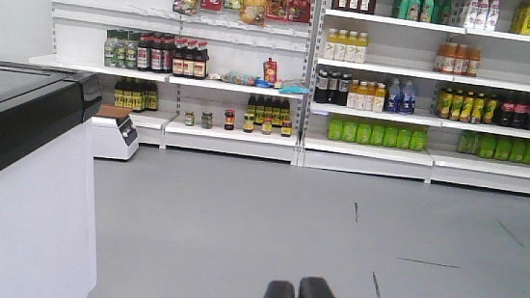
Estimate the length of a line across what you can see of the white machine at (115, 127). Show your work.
Real span ≈ 32.4 cm
Edges: (115, 107), (115, 158)
Span in pixels = 158 - 107 = 51 px
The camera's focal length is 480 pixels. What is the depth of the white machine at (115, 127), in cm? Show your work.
Distance from the camera = focal length · real span / span in pixels = 480 · 32.4 / 51 = 304.9 cm
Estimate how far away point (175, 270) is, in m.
1.847
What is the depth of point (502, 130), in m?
3.214
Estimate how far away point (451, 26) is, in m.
2.956
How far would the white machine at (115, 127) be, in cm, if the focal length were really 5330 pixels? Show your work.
Distance from the camera = focal length · real span / span in pixels = 5330 · 32.4 / 51 = 3386.1 cm
